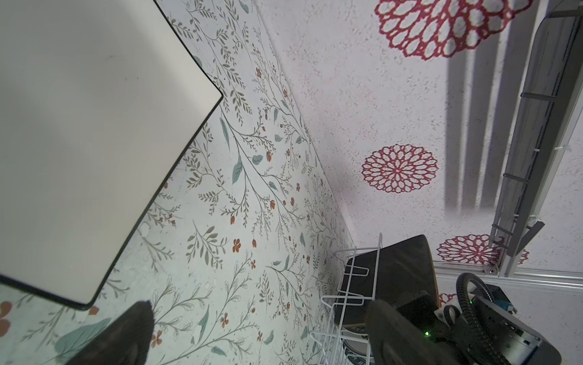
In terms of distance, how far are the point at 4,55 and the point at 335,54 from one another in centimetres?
46.2

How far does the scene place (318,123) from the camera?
0.590 metres

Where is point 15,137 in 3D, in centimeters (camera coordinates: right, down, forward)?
(-16.5, -2.5, 11.6)

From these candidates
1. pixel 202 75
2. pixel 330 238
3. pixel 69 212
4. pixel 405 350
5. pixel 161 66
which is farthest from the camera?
pixel 330 238

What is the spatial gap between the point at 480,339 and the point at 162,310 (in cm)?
32.1

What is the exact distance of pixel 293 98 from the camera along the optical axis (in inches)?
19.17

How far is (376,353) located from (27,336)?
190 millimetres

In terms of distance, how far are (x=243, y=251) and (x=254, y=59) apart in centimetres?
27.5

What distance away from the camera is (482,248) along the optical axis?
31.45 inches

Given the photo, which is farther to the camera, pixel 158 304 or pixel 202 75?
pixel 202 75

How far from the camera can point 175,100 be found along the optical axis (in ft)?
0.687

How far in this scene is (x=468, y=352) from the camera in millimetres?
277

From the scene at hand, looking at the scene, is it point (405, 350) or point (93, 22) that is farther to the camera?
point (93, 22)

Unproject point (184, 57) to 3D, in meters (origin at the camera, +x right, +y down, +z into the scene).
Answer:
(-0.109, -0.118, 0.221)

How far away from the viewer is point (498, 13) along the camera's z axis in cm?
38.9

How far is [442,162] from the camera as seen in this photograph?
0.604 metres

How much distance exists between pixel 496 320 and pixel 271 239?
0.870 ft

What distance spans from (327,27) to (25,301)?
0.509 m

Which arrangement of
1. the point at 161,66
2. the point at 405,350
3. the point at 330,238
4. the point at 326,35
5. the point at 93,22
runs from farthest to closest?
1. the point at 330,238
2. the point at 326,35
3. the point at 161,66
4. the point at 93,22
5. the point at 405,350

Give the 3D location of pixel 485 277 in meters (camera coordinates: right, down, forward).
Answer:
(0.618, 0.286, 0.844)

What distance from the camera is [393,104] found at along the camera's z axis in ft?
1.709

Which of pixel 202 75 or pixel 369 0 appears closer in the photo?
pixel 202 75

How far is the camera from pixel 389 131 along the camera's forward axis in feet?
1.873
